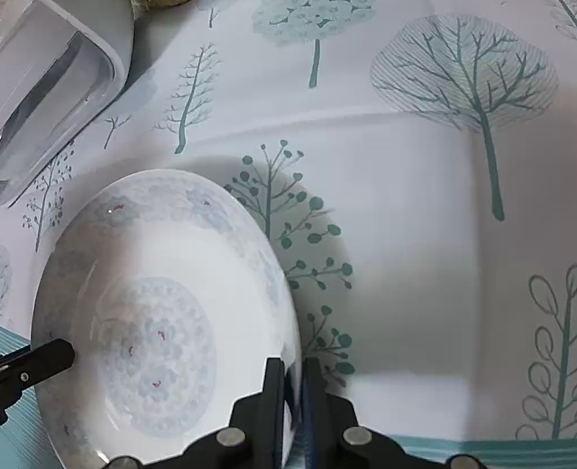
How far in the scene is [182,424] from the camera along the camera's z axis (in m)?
0.144

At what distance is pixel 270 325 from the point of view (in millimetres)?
134

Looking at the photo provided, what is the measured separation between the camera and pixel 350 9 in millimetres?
182

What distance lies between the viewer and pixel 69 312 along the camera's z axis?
17.3 centimetres

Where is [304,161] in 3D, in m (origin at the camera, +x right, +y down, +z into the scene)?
(0.008, -0.034, 0.161)

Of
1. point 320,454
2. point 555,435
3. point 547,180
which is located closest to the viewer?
point 320,454

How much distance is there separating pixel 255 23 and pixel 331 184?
0.467ft

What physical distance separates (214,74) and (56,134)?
15.6cm

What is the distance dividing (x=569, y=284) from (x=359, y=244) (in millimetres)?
91

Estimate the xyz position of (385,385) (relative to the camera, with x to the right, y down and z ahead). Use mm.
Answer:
(38, 57, 121)

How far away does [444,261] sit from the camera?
12.6 cm

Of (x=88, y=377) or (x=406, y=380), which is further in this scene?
(x=88, y=377)

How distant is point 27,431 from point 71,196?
0.204m

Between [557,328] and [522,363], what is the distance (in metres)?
0.021

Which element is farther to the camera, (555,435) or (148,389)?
(148,389)

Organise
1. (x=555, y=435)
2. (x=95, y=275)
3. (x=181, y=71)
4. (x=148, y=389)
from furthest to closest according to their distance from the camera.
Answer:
1. (x=181, y=71)
2. (x=95, y=275)
3. (x=148, y=389)
4. (x=555, y=435)

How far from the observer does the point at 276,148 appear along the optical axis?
6.66 inches

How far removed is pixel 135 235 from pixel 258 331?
8.5cm

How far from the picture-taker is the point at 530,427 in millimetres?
94

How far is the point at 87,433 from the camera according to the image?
14.9 centimetres

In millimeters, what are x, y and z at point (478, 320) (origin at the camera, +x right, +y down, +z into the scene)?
(73, 31, 115)

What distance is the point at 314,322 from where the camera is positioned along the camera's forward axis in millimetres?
139
